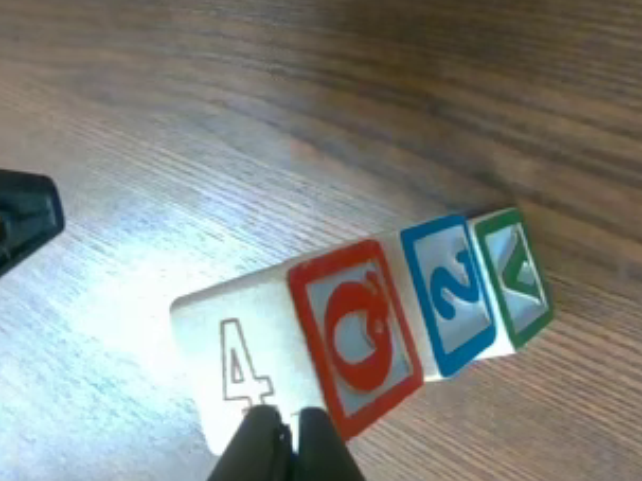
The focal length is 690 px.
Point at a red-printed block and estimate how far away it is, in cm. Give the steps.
Pixel: (344, 295)
Edge pixels: (329, 252), (383, 413)
Size in pixels = √((383 - 329)² + (413 - 252)²) = 170 px
Actual size ≈ 2.8 cm
Depth = focal length · actual size / size in pixels = 690 · 2.8 / 170 = 11.4 cm
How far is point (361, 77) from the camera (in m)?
0.20
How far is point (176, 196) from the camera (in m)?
0.25
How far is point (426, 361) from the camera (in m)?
0.13
